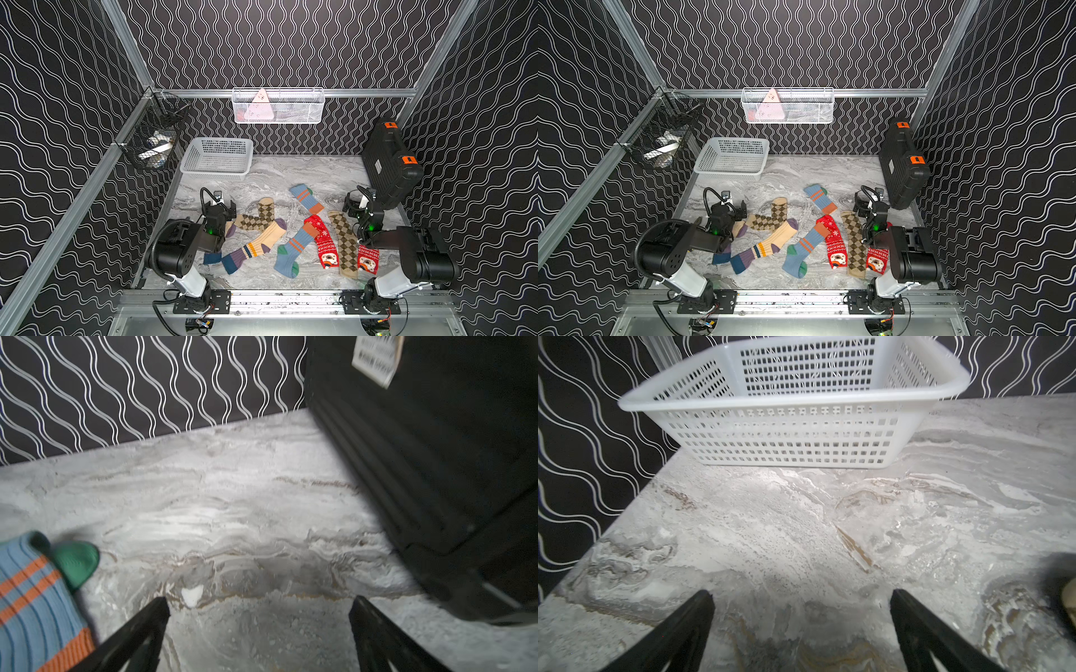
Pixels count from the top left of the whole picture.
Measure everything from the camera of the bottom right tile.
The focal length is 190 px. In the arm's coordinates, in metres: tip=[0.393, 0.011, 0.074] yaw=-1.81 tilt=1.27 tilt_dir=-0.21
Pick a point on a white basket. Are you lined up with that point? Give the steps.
White basket: at (785, 402)
Spot straight below the gripper: (810, 633)
Error right in the picture ≈ -0.012 m
Error up in the picture ≈ 0.140 m
Picture right, in the arm's axes = (cos(yaw), sin(yaw)) = (cos(-1.81), sin(-1.81)) = (-0.237, -0.972)
Picture up, in the arm's axes = (-sin(yaw), cos(yaw)) = (0.972, -0.237)
Move = error right · picture right + error up · picture up = -0.012 · (-0.237, -0.972) + 0.140 · (0.972, -0.237) = (0.139, -0.022) m
Goal = tip + move = (0.393, 0.011) + (0.139, -0.022) = (0.532, -0.011) m
Length of the move = √(0.139² + (-0.022)²) = 0.141 m
Lined up (within 0.02 m)? 0.141 ≥ 0.02, so no
